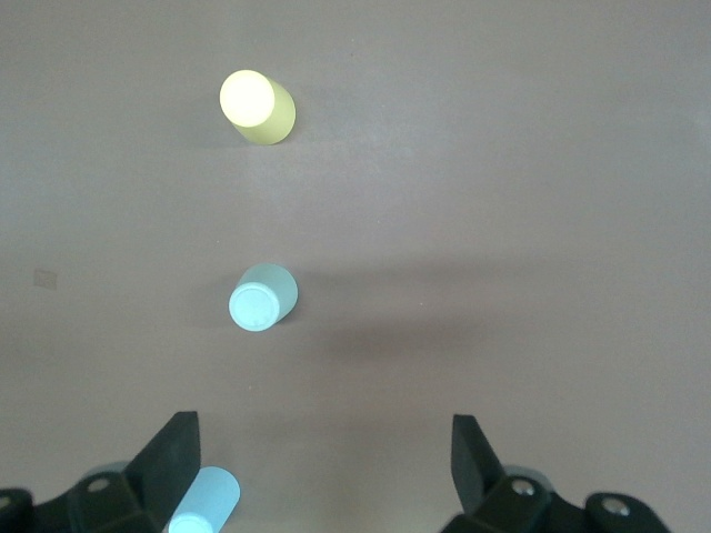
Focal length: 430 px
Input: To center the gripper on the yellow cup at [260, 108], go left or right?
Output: left
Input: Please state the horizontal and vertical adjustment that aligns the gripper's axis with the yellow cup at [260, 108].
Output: 8.6 cm left / 19.0 cm up
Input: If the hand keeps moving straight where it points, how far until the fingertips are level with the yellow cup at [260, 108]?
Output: 30.0 cm
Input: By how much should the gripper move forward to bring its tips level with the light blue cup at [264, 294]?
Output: 31.2 cm
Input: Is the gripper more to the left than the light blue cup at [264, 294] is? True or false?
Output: false
